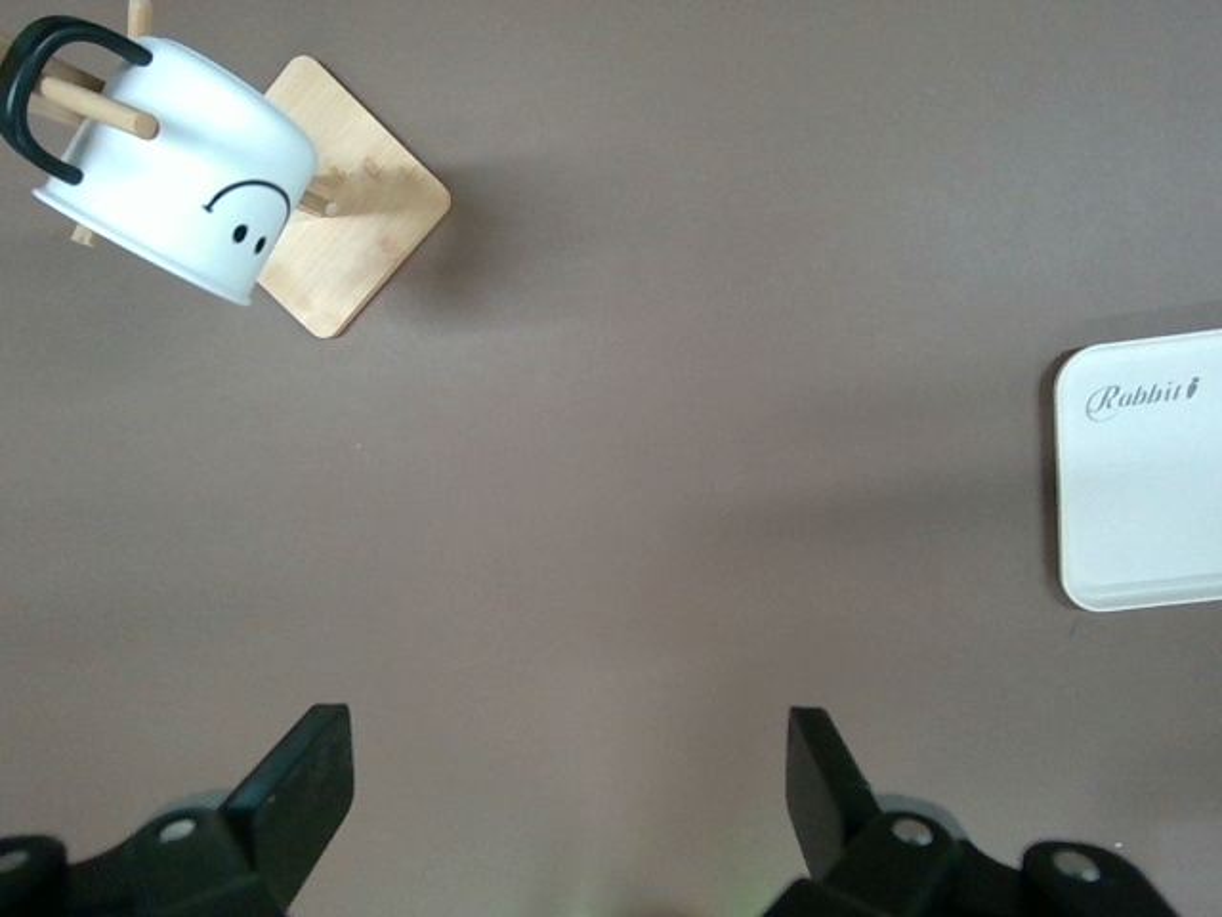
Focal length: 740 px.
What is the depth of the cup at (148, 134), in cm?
31.3
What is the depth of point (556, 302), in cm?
59.8
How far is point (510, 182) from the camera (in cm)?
58.4
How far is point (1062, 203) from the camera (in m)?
0.567
